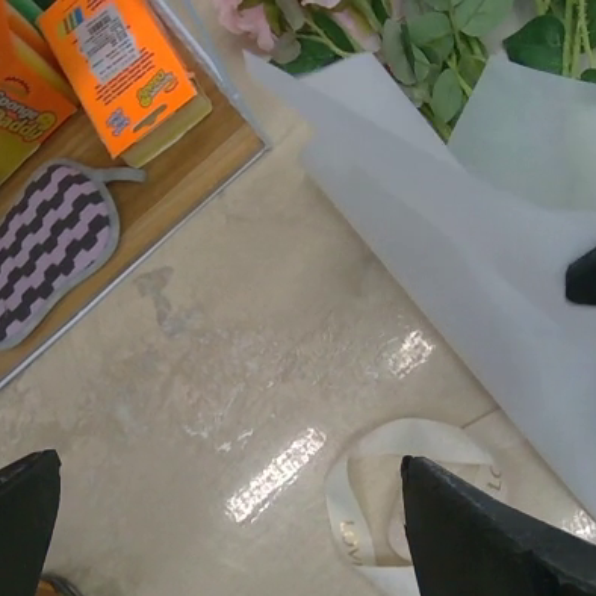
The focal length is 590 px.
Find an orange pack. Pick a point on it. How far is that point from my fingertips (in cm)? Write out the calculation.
Where the fingertips would meet: at (228, 465), depth ≈ 14.8 cm
Orange pack: at (118, 59), depth ≈ 39.0 cm
Ahead = object depth − fingertip depth = 39.0 − 14.8 = 24.2 cm
Right of the fingertips ≈ -8.7 cm
Down from the fingertips ≈ -23.0 cm
Straight-line distance = √(ahead² + right² + down²) = √(24.2² + (-8.7)² + (-23.0)²) = 34.5 cm
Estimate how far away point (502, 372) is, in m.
0.36
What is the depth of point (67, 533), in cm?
44.4
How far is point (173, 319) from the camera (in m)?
0.43
